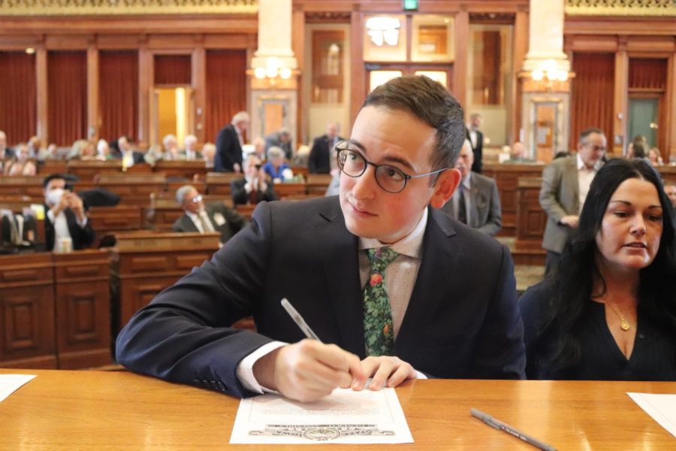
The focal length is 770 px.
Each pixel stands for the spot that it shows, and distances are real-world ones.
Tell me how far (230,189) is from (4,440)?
30.3 feet

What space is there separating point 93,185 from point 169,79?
747 centimetres

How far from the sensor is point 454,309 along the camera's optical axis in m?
1.77

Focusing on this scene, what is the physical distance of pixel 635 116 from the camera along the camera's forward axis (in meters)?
17.6

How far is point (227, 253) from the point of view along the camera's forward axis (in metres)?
1.80

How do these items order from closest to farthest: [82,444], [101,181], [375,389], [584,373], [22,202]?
[82,444] → [375,389] → [584,373] → [22,202] → [101,181]

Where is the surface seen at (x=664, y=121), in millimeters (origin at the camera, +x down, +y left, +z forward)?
(-2337, -7333, 17375)

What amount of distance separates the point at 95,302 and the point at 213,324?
13.9 ft

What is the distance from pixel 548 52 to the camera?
16031mm

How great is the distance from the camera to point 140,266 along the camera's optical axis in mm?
5766

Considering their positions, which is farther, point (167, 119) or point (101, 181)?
point (167, 119)

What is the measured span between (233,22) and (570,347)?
15.5m

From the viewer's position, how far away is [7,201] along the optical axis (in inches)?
313

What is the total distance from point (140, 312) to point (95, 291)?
4.29 meters

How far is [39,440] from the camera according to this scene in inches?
44.6

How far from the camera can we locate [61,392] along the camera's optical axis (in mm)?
1362

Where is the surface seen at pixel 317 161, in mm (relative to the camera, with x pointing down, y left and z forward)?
(-1002, 322, 12070)

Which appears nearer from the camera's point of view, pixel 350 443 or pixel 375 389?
pixel 350 443

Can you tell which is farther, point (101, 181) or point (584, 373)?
point (101, 181)

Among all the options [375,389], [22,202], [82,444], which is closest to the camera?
[82,444]

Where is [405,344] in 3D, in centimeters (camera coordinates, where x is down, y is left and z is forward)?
(26, -15, 172)

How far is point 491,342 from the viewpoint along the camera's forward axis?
5.94 feet

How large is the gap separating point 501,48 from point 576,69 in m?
1.78
